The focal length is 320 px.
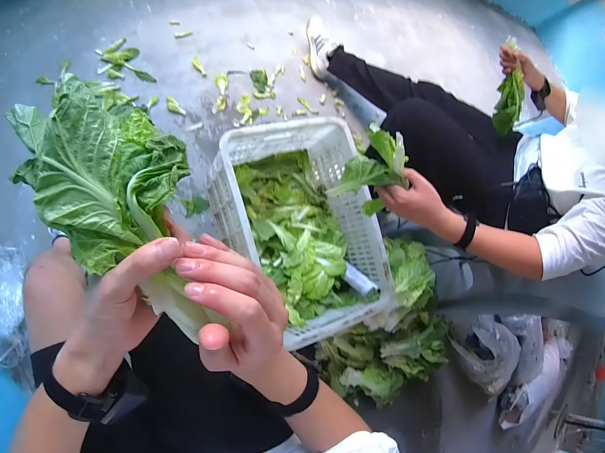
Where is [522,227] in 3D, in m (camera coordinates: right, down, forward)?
(0.560, -0.009, 0.660)

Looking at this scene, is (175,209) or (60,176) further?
(175,209)

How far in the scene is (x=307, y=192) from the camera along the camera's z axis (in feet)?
3.257

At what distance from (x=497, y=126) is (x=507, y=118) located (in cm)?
4.3

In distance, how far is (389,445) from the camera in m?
0.317

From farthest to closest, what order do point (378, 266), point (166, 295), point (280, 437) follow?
point (378, 266), point (280, 437), point (166, 295)

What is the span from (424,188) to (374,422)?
1.053 metres

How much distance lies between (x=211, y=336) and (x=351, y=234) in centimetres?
76.9

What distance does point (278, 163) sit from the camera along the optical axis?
39.14 inches

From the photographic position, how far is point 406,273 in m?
0.862

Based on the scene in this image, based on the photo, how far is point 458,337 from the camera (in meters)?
1.217

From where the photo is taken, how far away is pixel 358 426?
34.6cm

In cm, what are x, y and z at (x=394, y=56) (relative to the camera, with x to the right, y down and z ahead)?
(50.0, -86.7, 141.1)

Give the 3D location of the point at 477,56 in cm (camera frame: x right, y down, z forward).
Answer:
(134.6, -126.0, 184.5)

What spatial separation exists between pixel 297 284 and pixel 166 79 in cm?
80.0

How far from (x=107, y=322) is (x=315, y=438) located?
0.288 meters

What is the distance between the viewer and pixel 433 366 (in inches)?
38.94

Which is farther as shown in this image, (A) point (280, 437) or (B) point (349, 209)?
(B) point (349, 209)

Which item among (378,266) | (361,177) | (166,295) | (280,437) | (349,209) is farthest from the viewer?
(349,209)

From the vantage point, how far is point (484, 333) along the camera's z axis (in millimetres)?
1143

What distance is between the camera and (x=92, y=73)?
81.2 cm

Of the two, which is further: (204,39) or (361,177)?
(204,39)

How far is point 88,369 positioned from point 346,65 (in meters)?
1.170
